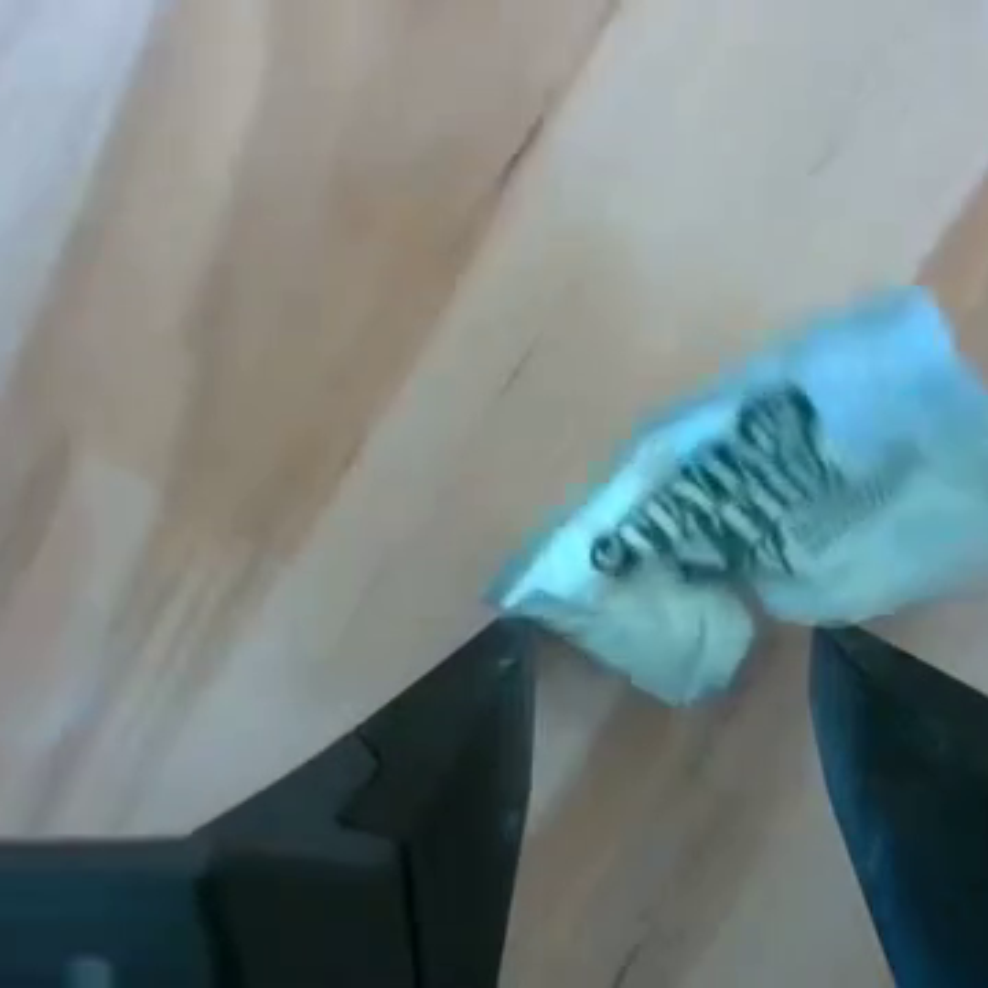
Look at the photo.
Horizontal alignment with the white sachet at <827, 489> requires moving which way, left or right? right
